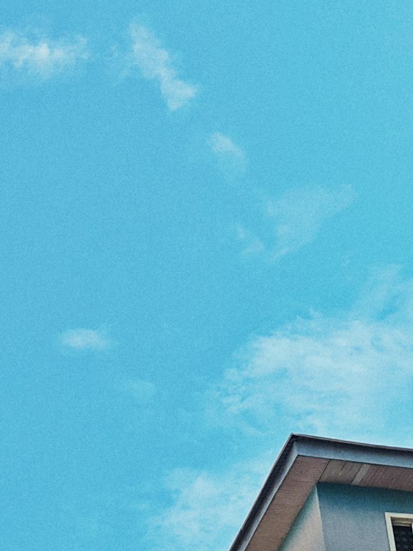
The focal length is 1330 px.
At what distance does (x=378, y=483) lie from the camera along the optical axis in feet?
126

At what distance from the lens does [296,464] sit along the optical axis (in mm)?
37408

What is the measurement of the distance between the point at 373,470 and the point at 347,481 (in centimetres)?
88

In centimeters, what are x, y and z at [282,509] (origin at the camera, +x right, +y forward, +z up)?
(223, 3905, -689)

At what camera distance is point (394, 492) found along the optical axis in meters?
38.7

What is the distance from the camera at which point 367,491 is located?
3834 centimetres

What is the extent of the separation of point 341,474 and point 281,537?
3.32 meters

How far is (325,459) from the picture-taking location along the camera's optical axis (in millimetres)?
37418

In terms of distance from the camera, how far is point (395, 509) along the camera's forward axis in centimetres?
3832

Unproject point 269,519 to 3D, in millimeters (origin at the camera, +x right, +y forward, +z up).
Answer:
(1884, 39419, -7266)

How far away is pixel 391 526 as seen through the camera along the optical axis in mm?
37906

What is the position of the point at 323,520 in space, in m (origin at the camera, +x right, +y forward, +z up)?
(3.31, 37.40, -6.91)

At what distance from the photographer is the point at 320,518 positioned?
123 feet

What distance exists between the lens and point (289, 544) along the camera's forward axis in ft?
129
